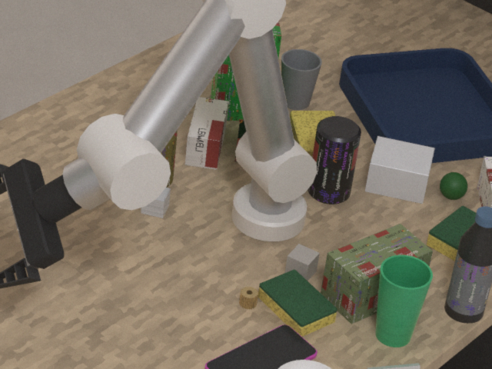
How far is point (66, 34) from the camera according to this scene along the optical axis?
4236 millimetres

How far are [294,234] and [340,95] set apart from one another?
1.312 feet

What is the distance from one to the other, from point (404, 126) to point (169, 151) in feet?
1.455

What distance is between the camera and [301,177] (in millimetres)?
2170

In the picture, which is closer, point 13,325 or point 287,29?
point 13,325

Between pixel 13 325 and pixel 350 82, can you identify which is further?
pixel 350 82

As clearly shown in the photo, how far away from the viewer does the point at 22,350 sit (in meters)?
1.987

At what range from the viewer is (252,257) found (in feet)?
7.165

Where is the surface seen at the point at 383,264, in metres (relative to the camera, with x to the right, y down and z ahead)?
(0.183, 0.106, 2.022)

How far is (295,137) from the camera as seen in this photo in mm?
2386

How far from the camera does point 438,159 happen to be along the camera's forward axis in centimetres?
241.2

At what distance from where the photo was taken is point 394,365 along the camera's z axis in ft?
6.632

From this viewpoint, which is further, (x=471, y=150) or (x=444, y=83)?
(x=444, y=83)

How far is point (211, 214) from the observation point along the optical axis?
7.394 feet

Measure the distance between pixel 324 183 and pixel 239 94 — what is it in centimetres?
26.4

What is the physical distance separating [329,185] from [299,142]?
0.116m

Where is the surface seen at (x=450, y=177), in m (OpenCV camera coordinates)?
(0.311, -0.010, 2.317)
